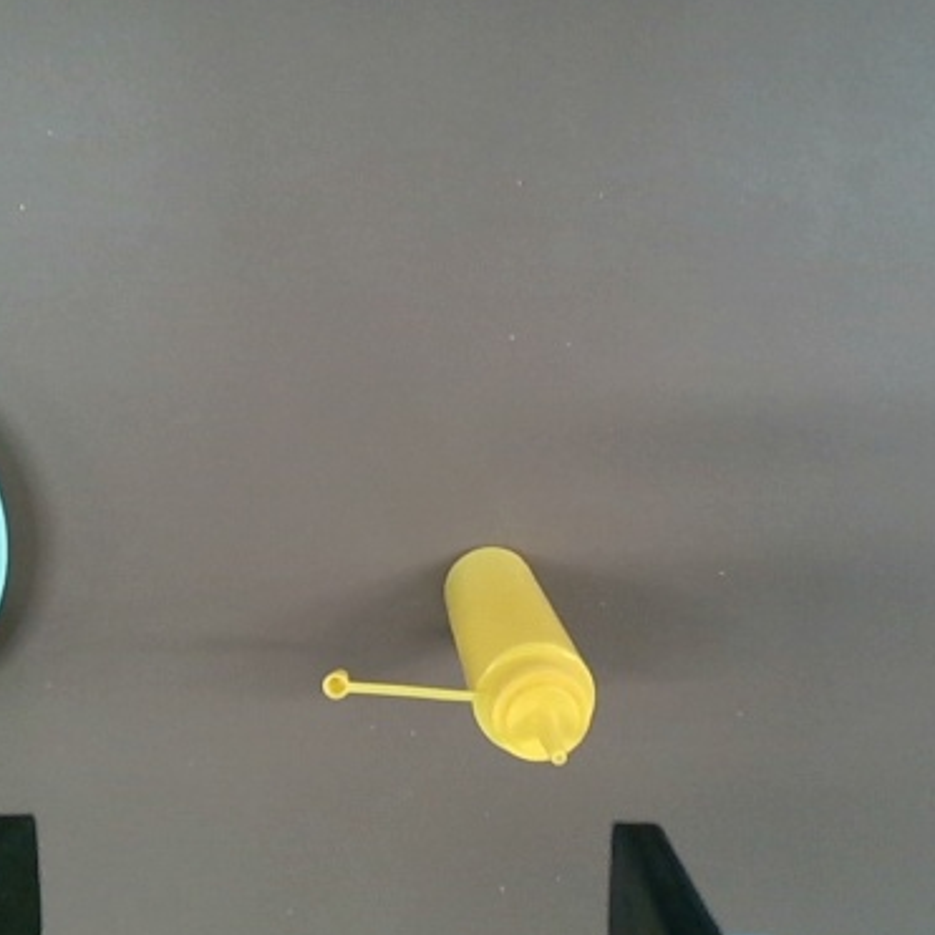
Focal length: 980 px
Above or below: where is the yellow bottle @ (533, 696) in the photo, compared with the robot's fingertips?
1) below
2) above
2
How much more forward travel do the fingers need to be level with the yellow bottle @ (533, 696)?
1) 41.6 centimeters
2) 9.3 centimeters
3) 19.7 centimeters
3
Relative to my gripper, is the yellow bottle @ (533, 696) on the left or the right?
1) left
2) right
2
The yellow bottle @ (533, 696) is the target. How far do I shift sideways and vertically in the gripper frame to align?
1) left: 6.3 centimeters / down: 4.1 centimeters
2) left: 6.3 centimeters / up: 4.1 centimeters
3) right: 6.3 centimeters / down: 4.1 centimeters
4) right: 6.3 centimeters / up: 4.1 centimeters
3
